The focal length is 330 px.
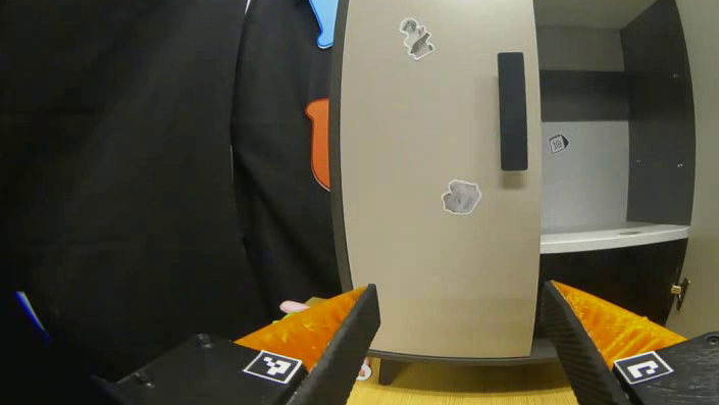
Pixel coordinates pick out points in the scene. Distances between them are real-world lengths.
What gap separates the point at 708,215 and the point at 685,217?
0.218 ft

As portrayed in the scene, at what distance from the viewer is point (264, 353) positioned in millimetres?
92

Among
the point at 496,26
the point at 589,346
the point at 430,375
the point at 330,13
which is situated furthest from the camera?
the point at 330,13

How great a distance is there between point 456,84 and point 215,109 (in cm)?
74.8

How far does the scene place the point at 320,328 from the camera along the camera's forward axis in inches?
4.76

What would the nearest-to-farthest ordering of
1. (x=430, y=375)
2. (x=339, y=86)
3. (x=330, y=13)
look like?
(x=339, y=86)
(x=430, y=375)
(x=330, y=13)

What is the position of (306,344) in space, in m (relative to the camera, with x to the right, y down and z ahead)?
(-0.023, 0.058, 0.108)

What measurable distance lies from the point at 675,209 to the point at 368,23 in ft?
1.805

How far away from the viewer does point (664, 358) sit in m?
0.052

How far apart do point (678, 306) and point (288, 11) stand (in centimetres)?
127.2

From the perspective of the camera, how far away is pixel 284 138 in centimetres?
90.9

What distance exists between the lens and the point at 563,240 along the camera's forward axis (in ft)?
1.223

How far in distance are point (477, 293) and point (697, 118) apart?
0.393 m

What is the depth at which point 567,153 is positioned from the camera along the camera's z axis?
538 millimetres

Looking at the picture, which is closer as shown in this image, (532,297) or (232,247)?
(532,297)

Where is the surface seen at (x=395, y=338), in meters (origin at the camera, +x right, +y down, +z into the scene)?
(0.035, 0.222, 0.436)

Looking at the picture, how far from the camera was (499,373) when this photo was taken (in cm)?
46.5

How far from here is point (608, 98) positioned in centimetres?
47.1

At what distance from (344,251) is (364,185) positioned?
105 mm

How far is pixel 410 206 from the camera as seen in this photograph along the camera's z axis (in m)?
0.381

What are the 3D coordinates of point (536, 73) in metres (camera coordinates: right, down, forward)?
(0.190, -0.161, 0.293)

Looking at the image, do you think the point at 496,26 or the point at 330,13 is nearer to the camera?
the point at 496,26

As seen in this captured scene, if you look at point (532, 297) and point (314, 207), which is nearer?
point (532, 297)
